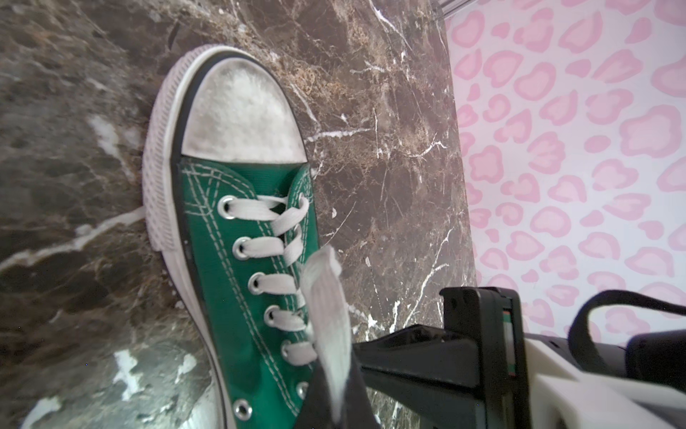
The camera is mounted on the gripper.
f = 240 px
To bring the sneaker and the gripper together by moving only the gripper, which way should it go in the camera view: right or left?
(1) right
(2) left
(2) left
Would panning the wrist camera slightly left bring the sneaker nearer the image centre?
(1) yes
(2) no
(1) yes
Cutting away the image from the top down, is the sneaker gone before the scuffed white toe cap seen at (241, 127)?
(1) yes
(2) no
(2) no
